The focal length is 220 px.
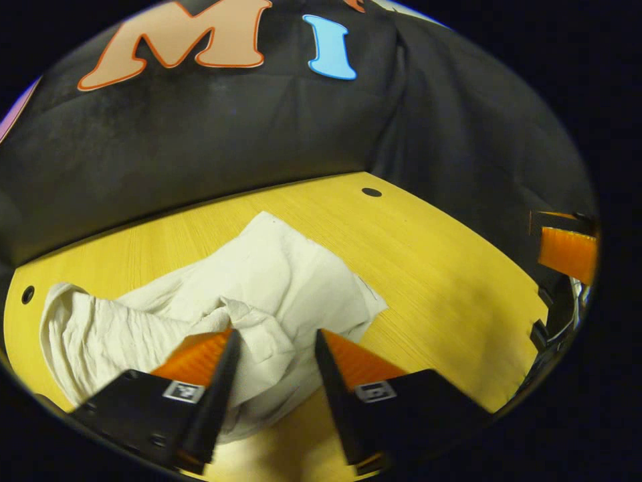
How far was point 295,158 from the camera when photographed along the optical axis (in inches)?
17.74

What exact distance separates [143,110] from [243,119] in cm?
18.3

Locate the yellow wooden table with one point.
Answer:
(439, 281)

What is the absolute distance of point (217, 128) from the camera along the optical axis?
29.5 cm

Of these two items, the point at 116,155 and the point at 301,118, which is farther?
the point at 301,118

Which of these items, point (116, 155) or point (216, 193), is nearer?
point (116, 155)

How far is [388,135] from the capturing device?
0.57 meters

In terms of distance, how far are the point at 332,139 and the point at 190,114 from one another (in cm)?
32.8

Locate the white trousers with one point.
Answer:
(225, 301)

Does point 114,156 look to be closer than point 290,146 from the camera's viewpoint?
Yes

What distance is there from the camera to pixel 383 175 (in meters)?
0.67

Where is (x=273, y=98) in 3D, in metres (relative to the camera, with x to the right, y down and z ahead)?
(-0.073, -0.308, 0.314)

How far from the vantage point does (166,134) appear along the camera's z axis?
0.786 feet

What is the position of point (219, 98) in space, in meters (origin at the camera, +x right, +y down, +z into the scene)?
(-0.154, -0.277, 0.253)

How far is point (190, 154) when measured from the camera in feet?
0.97

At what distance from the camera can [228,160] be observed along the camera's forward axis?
0.36 meters

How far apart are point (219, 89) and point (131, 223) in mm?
333

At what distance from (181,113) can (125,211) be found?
229 mm

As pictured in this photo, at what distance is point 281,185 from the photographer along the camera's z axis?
0.47 m
